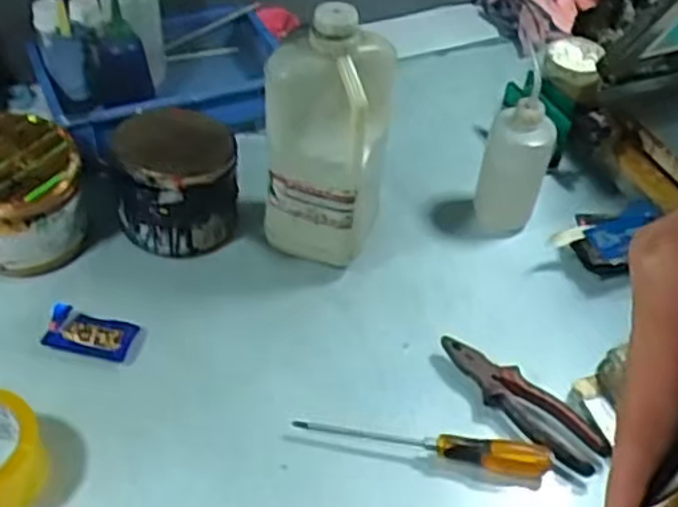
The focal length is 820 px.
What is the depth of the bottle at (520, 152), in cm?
94.0
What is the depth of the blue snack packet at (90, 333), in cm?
83.7
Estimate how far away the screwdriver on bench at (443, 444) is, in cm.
77.6
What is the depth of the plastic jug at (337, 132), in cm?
86.4
